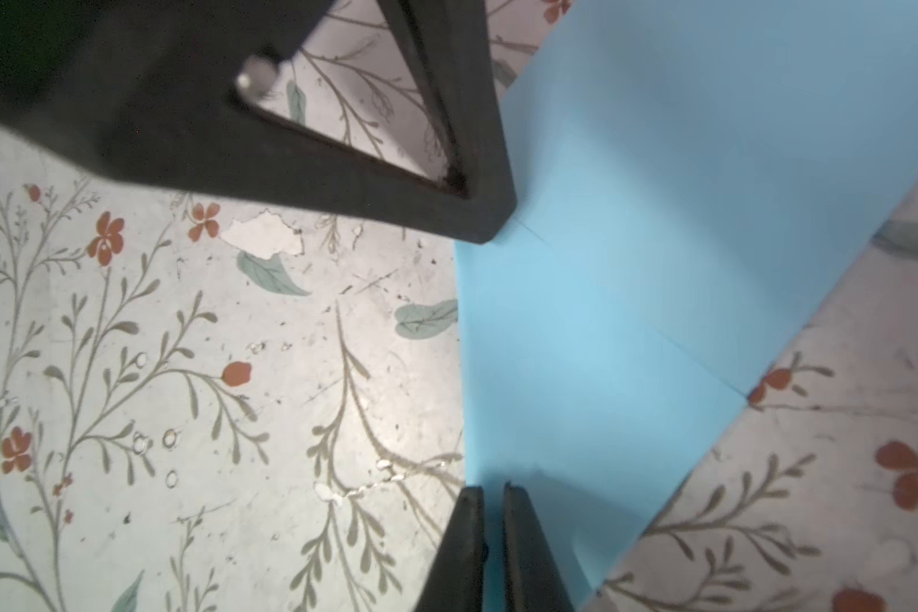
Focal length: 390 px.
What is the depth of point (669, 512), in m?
0.09
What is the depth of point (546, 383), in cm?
10.1
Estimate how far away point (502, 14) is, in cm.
12.5
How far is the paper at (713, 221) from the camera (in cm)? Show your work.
True size ≈ 9.8 cm
Endpoints: (523, 73), (818, 303)
Size in pixels = √((818 - 523)² + (303 - 73)²) = 374 px
Depth = focal length × true size / size in pixels = 390 × 9.8 / 374 = 10.2 cm
